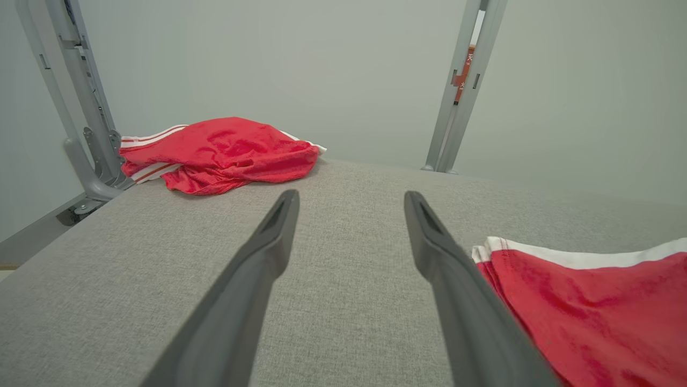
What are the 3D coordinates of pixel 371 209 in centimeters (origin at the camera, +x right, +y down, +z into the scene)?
(3.6, 3.0, 32.1)

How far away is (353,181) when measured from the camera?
0.385m

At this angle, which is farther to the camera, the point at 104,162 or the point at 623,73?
the point at 104,162

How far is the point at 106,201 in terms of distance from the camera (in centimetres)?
76.1

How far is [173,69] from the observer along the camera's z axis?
69.8 centimetres

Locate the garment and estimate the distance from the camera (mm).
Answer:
(590, 300), 205 mm

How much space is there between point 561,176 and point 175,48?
1.099 metres

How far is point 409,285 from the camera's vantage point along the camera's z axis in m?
0.232

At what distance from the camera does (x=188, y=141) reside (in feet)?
1.192

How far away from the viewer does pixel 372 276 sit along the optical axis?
238mm

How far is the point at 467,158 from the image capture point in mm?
728

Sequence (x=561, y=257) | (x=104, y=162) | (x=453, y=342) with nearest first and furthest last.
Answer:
(x=453, y=342), (x=561, y=257), (x=104, y=162)

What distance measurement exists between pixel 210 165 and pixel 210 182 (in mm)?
33

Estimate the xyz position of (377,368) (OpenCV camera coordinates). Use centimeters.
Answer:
(2.4, 12.6, 17.7)

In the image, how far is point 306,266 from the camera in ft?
0.794

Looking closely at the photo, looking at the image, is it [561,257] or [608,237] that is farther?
[608,237]

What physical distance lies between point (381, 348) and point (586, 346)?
14.9 cm

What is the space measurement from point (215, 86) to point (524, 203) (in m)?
0.756
